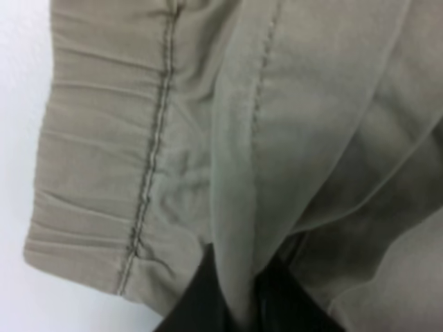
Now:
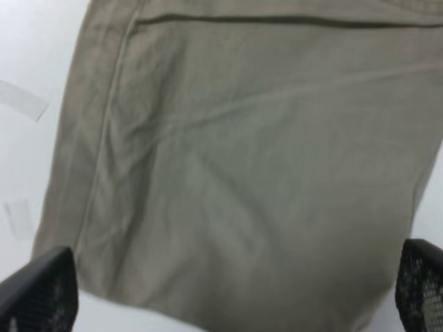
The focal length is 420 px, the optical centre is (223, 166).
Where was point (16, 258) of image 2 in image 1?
out of view
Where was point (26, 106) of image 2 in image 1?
out of view
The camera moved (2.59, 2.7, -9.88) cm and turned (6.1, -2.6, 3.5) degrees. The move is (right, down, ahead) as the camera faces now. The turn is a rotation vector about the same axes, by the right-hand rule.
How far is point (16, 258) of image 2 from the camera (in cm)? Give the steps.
Same point in image 1: out of view, so can't triangulate
Depth ≈ 28.4 cm
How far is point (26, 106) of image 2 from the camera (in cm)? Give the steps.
Same point in image 1: out of view, so can't triangulate
Depth ≈ 26.4 cm
